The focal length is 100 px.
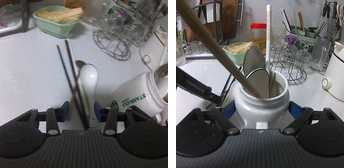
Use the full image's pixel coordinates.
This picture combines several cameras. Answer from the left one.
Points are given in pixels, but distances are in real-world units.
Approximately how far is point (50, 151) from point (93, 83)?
196 mm

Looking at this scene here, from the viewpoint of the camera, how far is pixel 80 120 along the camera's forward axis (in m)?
0.18

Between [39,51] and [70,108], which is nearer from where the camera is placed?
[70,108]

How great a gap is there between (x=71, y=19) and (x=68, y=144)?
0.28 m

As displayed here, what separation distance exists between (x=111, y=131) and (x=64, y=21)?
0.935 feet

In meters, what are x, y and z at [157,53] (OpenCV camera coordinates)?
(0.305, -0.124, 0.298)

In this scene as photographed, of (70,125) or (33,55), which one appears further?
(33,55)

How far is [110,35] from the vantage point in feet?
1.16

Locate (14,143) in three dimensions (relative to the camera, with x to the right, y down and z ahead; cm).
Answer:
(-4.1, 3.6, 3.9)

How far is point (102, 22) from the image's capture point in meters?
0.27

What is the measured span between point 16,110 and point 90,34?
13.26 inches

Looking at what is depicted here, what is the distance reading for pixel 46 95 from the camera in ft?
0.60

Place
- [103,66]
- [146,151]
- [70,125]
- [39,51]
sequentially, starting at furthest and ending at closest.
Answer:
[103,66] > [39,51] > [70,125] > [146,151]

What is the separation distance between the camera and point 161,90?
113 mm

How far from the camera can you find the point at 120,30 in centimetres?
31.4

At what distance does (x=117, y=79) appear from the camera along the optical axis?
26.5cm

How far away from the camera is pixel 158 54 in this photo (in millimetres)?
301

